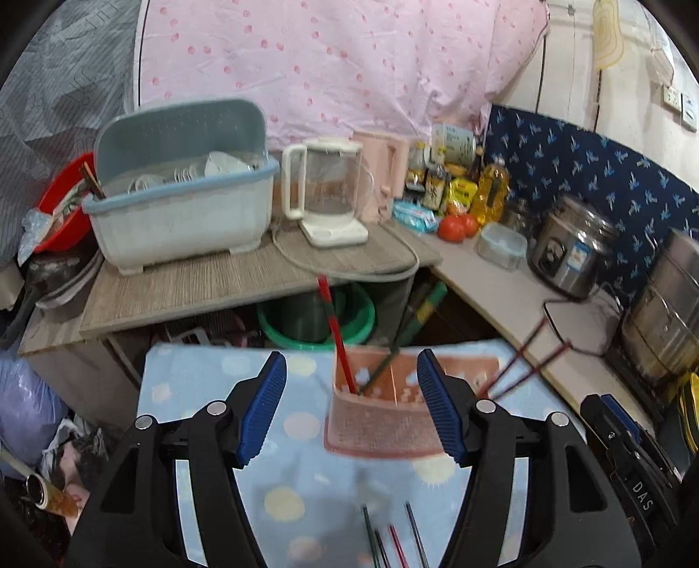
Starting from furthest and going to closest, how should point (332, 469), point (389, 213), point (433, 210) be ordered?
point (433, 210), point (389, 213), point (332, 469)

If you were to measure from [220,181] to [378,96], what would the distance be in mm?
591

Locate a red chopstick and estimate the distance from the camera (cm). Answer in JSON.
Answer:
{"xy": [335, 331], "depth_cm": 25.5}

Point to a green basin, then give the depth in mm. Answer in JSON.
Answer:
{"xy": [313, 319], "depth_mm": 726}

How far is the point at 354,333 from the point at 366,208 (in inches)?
13.52

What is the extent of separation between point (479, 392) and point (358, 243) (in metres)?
0.423

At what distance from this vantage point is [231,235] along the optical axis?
1.578 ft

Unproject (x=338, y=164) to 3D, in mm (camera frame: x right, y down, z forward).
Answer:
(-25, -254, 533)

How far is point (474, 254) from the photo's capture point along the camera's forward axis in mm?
724

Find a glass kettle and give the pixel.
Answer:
(327,192)

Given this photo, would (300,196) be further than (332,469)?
Yes

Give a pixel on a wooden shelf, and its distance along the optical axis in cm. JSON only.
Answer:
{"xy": [219, 280], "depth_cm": 45.4}

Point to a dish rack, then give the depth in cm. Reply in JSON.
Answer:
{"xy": [184, 210], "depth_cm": 39.4}

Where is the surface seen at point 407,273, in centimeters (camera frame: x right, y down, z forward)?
(11.5, -2.0, 52.9)

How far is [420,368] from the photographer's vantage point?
0.113 meters

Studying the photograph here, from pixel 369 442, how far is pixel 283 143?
2.362ft

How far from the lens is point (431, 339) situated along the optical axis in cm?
87.1

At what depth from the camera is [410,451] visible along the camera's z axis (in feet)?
0.939

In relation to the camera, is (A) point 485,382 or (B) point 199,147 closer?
(A) point 485,382

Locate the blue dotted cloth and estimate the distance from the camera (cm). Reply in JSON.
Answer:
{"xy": [297, 437], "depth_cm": 30.6}

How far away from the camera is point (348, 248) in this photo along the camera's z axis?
1.956 ft

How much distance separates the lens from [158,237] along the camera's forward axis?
0.398m

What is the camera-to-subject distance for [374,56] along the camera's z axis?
0.588m
